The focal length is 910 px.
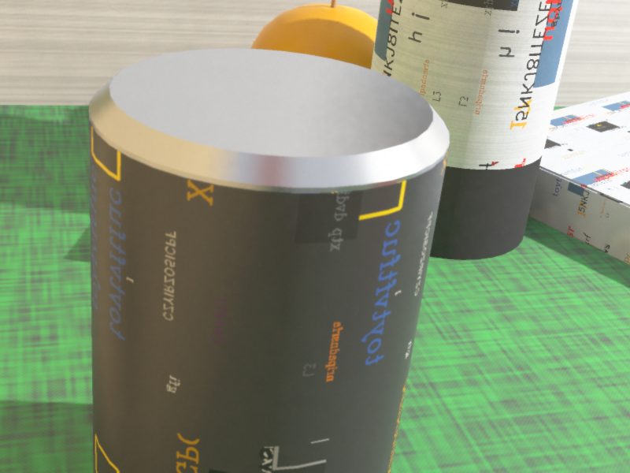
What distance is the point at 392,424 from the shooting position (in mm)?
204

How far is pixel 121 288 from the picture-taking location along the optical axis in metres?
0.18

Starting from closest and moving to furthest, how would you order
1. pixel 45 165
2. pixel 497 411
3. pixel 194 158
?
1. pixel 194 158
2. pixel 497 411
3. pixel 45 165

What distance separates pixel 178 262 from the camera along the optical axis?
0.17 metres

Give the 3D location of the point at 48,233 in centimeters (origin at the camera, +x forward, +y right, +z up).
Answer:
(35.3, -10.4, 0.1)

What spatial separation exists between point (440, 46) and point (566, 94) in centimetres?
26.0

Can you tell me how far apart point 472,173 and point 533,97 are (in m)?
0.04

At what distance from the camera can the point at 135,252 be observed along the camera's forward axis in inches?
6.70

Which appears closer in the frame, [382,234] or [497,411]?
[382,234]

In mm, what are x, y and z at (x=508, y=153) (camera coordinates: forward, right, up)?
(351, 75, 32)

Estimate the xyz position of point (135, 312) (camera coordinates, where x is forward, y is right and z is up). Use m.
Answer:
(0.176, -0.035, -0.015)

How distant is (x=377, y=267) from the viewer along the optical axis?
0.562 feet

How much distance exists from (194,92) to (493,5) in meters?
0.17

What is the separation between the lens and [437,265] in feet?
1.19

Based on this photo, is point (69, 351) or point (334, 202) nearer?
point (334, 202)

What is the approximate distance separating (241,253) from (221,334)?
0.71 inches

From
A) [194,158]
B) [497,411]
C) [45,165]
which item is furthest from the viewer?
[45,165]

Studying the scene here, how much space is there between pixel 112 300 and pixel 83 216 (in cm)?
19.7

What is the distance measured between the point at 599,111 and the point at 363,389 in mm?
345

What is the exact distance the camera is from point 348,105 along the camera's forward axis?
0.18m

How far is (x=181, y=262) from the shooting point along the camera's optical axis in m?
0.17

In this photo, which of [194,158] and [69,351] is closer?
[194,158]

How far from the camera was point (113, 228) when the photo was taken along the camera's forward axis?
17.3cm
